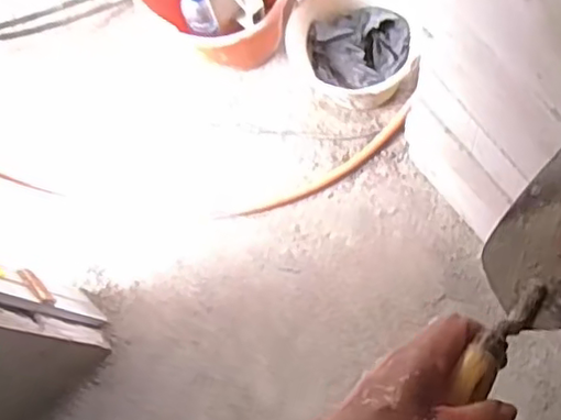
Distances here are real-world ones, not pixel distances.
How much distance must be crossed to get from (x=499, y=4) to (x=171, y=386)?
0.99 metres

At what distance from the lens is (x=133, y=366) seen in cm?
140.0

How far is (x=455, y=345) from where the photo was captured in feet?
1.24

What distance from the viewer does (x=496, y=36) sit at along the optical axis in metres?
0.76

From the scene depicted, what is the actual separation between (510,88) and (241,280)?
73.7 cm

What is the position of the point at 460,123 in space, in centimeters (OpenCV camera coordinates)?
(26.9, -12.8, 101.0)

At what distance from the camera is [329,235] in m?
1.38

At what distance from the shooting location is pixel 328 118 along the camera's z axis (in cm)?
144.5

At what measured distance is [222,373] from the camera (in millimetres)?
1373

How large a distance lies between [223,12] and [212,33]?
6.4 centimetres

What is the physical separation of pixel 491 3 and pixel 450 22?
0.409 feet

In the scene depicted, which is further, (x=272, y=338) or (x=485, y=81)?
(x=272, y=338)

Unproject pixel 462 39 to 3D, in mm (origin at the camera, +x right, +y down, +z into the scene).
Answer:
(224, -207, 837)

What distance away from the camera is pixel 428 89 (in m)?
1.03

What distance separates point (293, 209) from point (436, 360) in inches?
41.07

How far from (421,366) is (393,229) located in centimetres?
99.8

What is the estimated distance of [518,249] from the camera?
0.43 metres

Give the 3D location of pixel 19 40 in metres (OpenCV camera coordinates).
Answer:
(-0.516, -0.337, 1.565)

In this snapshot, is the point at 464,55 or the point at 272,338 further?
the point at 272,338

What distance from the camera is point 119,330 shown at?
1409mm
